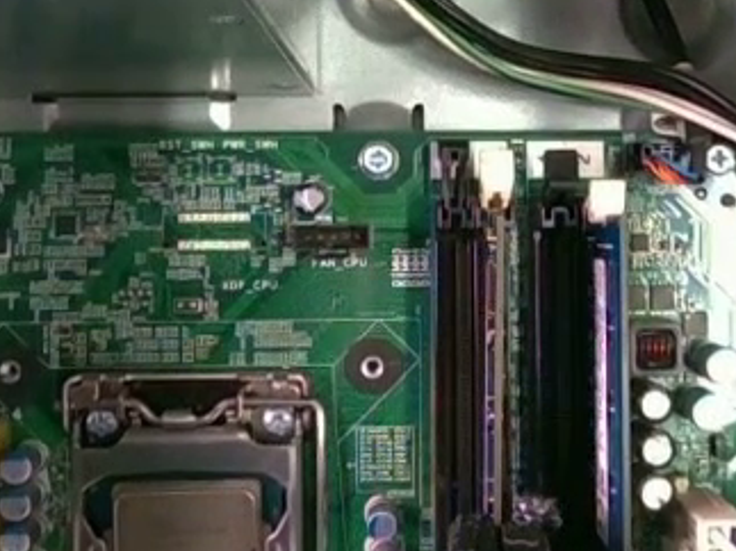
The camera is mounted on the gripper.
Prompt: Estimate the camera's range to the motherboard at pixel (121, 281). Tell me briefly.
Response: Its depth is about 19.4 cm.

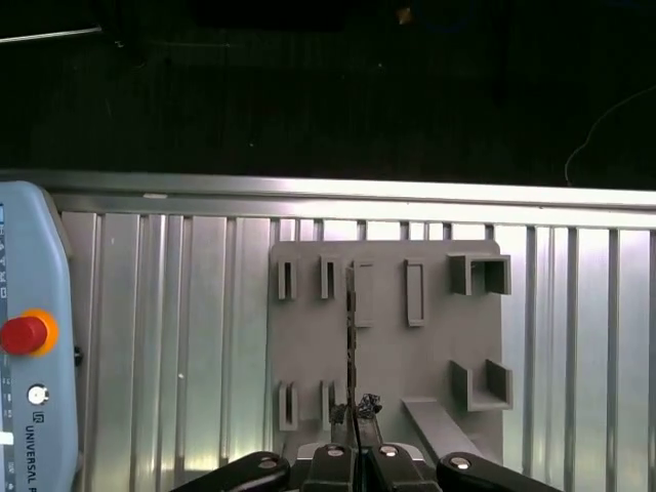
Prompt: Estimate the camera's range to the slatted table at pixel (154, 338). Tell me briefly.
Response: Its depth is about 36.3 cm.

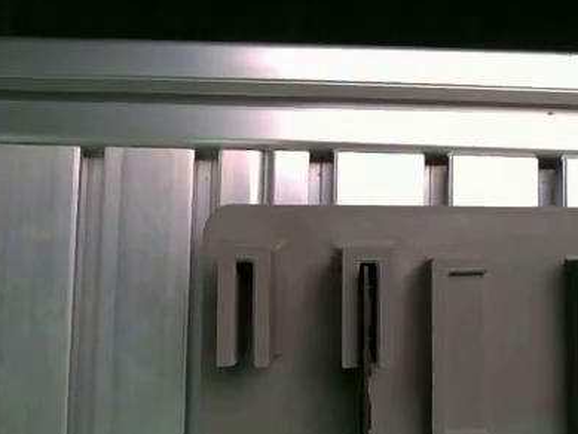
Prompt: Estimate the camera's range to the ram at pixel (366, 366). Tell me briefly.
Response: Its depth is about 16.8 cm.

